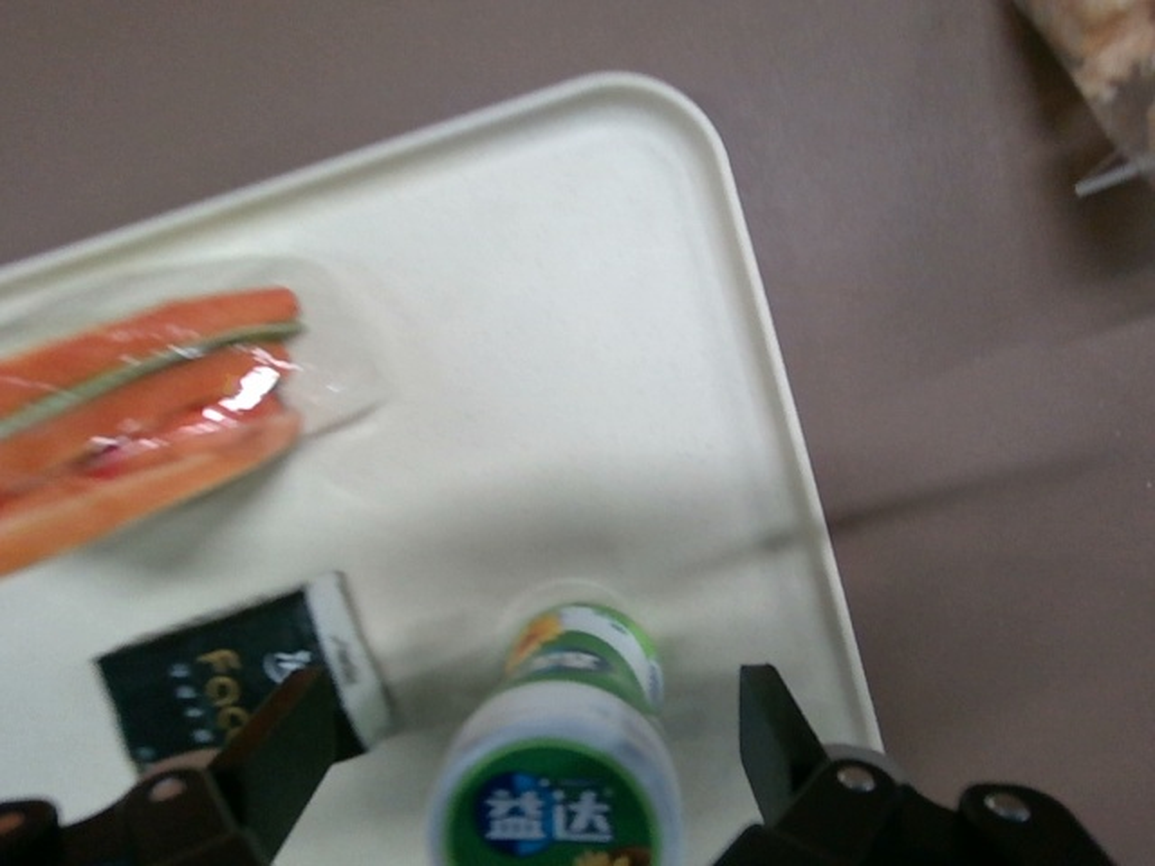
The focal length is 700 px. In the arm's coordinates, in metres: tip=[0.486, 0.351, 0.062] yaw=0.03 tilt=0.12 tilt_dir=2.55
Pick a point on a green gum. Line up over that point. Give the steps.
Green gum: at (563, 767)
Going straight down, the gripper lands at: (541, 672)
Error right in the image ≈ 0.007 m
Error up in the image ≈ -0.011 m
Image right, in the arm's axes = (cos(yaw), sin(yaw)) = (cos(0.03), sin(0.03)) = (1.000, 0.030)
Image up, in the arm's axes = (-sin(yaw), cos(yaw)) = (-0.030, 1.000)
Move = error right * image right + error up * image up = 0.007 * (1.000, 0.030) + (-0.011) * (-0.030, 1.000) = (0.007, -0.011) m
New position = tip + move = (0.486, 0.351) + (0.007, -0.011) = (0.493, 0.340) m
Distance to move = sqrt(0.007^2 + (-0.011)^2) = 0.013 m
Lined up before the move (within 0.02 m)? 0.013 < 0.02, so yes
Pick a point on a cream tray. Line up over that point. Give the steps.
Cream tray: at (596, 271)
Going straight down, the gripper lands at: (541, 672)
Error right in the image ≈ 0.008 m
Error up in the image ≈ 0.100 m
Image right, in the arm's axes = (cos(yaw), sin(yaw)) = (cos(0.03), sin(0.03)) = (1.000, 0.030)
Image up, in the arm's axes = (-sin(yaw), cos(yaw)) = (-0.030, 1.000)
Move = error right * image right + error up * image up = 0.008 * (1.000, 0.030) + 0.100 * (-0.030, 1.000) = (0.005, 0.100) m
New position = tip + move = (0.486, 0.351) + (0.005, 0.100) = (0.491, 0.451) m
Distance to move = sqrt(0.005^2 + 0.100^2) = 0.100 m
Lined up before the move (within 0.02 m)? 0.100 >= 0.02, so no
